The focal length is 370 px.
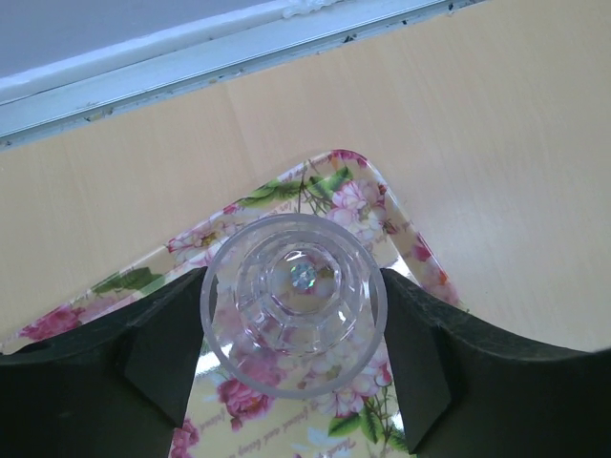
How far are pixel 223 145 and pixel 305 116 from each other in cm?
5.0

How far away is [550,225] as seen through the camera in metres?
0.211

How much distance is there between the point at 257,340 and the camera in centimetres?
13.7

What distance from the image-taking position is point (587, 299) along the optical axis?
20.6 centimetres

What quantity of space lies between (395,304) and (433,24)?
18.9 cm

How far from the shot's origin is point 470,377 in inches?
2.65

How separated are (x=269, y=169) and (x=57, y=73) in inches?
5.66

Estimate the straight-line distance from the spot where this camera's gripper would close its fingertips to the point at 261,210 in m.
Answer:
0.066

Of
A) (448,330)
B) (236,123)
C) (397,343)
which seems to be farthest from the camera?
(236,123)

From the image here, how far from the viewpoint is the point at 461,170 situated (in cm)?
21.5

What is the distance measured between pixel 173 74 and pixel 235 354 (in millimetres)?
183

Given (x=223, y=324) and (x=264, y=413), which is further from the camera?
(x=264, y=413)

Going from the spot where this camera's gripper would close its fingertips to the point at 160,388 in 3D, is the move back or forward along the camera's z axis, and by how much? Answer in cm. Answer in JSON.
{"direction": "back", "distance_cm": 4.8}

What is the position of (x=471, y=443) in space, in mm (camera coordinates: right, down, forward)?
(31, 40, 71)

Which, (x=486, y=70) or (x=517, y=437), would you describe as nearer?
(x=517, y=437)

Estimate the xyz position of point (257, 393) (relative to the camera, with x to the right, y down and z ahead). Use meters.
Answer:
(-0.027, 0.083, 0.195)

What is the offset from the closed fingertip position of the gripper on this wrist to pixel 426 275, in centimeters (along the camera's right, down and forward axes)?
(6.9, 0.6, 4.9)

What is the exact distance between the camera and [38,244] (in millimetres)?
208

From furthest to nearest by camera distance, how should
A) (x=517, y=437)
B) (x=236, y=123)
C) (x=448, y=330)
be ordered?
1. (x=236, y=123)
2. (x=448, y=330)
3. (x=517, y=437)

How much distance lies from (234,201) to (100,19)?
0.125 m

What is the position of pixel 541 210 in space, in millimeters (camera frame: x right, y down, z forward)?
(134, -14, 212)

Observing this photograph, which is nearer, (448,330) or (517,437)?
(517,437)

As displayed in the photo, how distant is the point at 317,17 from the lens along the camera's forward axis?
23.9cm

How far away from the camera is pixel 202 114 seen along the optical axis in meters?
0.218

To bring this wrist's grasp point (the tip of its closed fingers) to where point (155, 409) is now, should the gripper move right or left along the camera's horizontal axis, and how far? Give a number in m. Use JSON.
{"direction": "left", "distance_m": 0.035}

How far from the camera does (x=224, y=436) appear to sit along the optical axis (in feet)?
0.629

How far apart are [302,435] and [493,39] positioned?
25.3 centimetres
